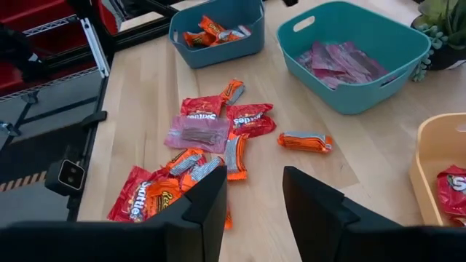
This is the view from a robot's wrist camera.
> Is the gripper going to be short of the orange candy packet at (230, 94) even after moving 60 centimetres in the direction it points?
no
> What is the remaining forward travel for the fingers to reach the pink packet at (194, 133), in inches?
Around 11.4 inches forward.
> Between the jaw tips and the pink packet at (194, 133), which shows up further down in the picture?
The jaw tips are further down in the picture.
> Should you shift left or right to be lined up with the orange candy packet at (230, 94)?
Left, judging by the image.
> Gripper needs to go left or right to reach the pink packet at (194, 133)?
The pink packet at (194, 133)? left.
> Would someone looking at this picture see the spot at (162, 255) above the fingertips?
No.
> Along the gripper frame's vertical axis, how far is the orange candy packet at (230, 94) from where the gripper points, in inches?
It's 1.2 inches down.
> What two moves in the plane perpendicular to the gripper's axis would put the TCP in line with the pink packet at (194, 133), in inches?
You'd move 3.2 inches left and 3.5 inches down.
